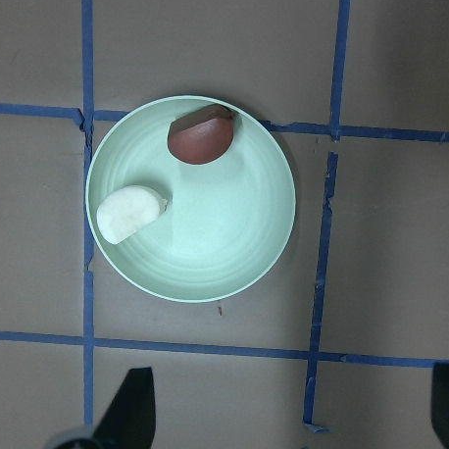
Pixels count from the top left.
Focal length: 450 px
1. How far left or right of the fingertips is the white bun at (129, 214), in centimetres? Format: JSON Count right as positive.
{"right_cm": -13}
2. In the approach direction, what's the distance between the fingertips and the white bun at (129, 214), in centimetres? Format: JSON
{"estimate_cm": 26}
